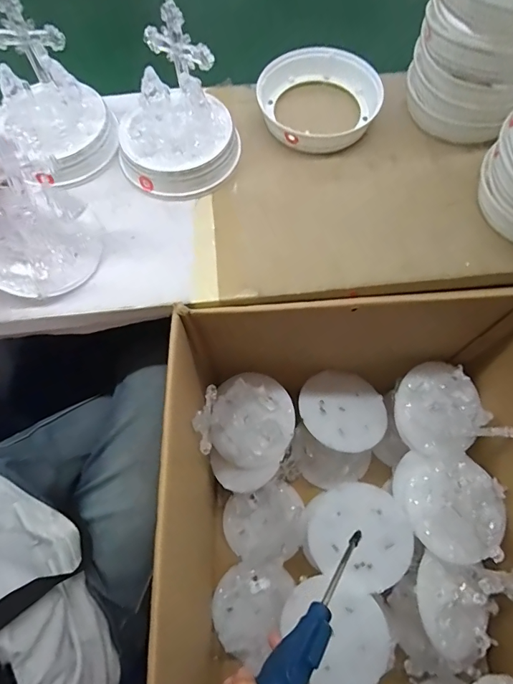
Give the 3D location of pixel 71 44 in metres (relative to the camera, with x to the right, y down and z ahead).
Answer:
(-0.338, -0.543, 0.764)

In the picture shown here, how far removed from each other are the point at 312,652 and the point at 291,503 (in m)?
0.35

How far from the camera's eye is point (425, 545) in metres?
0.54

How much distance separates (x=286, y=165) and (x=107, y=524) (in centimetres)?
49.5

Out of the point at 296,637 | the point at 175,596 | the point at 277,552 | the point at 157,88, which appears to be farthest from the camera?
the point at 277,552

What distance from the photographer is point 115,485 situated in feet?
1.71

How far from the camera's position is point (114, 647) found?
470 millimetres

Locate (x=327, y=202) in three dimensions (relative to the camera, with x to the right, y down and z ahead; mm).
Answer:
(87, -171, 514)

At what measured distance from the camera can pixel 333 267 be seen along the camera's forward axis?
1.617ft

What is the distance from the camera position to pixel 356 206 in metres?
0.51

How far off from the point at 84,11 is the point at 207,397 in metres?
0.70

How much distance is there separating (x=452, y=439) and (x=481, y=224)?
0.954ft

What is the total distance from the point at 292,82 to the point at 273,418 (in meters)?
0.46

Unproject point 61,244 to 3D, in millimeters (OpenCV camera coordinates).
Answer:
(-214, -107, 459)

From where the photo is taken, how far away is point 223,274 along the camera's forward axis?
1.573 feet

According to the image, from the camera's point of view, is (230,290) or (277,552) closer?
(230,290)

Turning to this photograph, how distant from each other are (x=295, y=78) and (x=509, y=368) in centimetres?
47.9

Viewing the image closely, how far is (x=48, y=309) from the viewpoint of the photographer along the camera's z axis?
45.8 cm

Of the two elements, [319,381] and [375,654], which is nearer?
[375,654]

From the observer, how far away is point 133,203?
52.1 cm

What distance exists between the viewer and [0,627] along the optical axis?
367mm

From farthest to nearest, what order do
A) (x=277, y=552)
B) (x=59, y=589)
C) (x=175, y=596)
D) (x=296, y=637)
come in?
(x=277, y=552) > (x=175, y=596) > (x=59, y=589) > (x=296, y=637)
